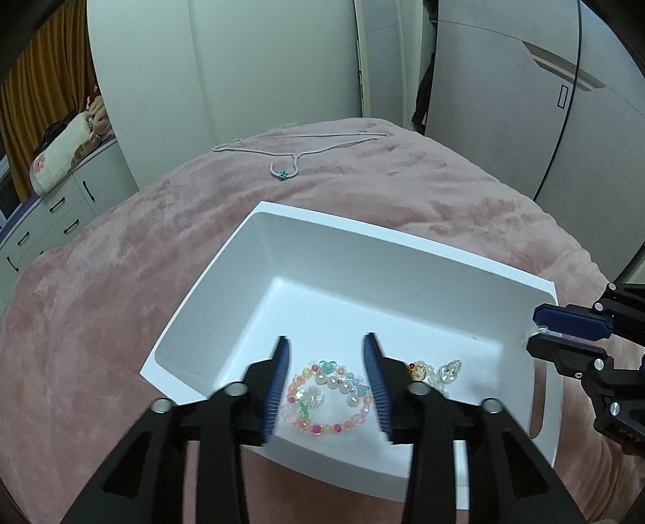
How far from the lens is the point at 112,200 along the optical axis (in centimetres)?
97.0

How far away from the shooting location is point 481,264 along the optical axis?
17.0 cm

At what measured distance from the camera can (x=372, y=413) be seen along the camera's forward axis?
19.1 cm

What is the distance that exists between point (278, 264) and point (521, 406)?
28.3cm

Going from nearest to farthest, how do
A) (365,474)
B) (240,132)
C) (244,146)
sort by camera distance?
(365,474), (244,146), (240,132)

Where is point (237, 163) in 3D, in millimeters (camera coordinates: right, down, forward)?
(-162, -190, 440)

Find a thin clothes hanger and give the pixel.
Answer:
(296, 157)

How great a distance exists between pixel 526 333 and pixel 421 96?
1771 mm

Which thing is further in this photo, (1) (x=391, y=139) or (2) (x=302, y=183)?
(1) (x=391, y=139)

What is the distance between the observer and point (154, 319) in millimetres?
246

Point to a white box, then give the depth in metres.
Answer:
(403, 246), 0.188 metres

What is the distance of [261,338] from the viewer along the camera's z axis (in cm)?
24.5

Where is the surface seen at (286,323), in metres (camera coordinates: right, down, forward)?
(-0.038, 0.063, 0.255)

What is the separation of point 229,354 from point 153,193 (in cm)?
40.6

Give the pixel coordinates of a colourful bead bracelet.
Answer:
(327, 400)

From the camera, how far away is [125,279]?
0.917ft

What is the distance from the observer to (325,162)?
0.426m

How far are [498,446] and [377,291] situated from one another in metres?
0.199

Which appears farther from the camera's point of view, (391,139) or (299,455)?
(391,139)

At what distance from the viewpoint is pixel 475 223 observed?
31.8cm
